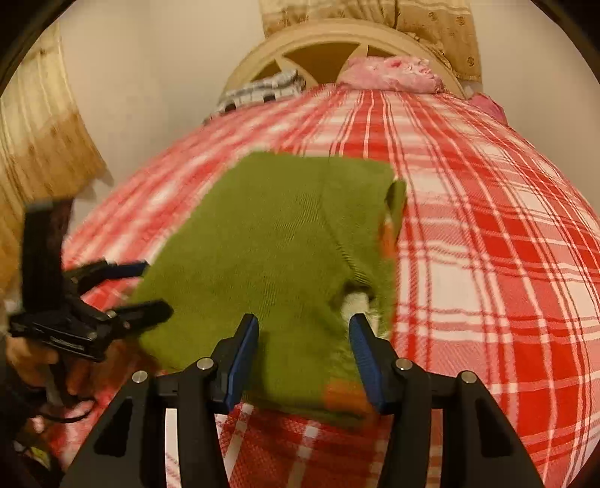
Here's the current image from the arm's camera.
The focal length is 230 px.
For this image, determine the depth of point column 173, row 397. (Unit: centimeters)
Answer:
roughly 6.0 centimeters
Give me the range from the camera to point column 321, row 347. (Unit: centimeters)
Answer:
roughly 12.1 centimeters
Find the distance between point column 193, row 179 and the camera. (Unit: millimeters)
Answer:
roughly 414 millimeters
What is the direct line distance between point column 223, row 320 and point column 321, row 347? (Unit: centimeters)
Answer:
roughly 6.4 centimeters
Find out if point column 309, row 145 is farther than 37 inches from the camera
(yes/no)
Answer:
no
